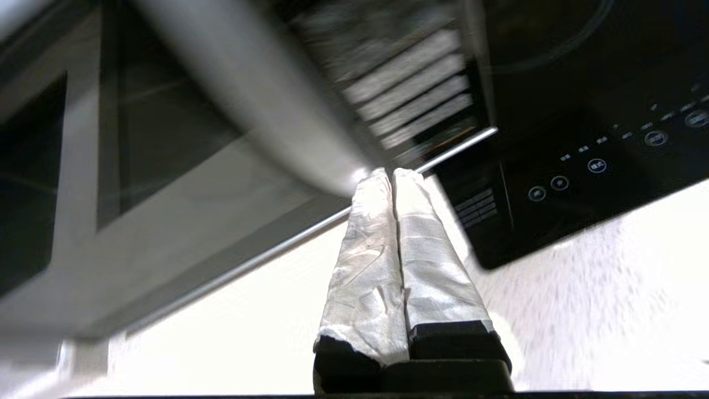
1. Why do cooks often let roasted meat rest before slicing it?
Resting helps the meat hold on to its juices when it is cut.
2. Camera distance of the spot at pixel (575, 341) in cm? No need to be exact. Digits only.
27
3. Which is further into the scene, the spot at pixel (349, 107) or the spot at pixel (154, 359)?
spot at pixel (154, 359)
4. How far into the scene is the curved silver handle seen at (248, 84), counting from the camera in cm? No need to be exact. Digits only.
19
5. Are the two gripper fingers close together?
Yes, they are side by side with just a thin gap between them.
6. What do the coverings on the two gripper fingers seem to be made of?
They look like wrinkled whitish or silvery tape.
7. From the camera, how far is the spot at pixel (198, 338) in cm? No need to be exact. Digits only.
41
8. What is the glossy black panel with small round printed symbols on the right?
Probably an electric cooktop
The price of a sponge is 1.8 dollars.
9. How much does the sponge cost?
1.8 dollars
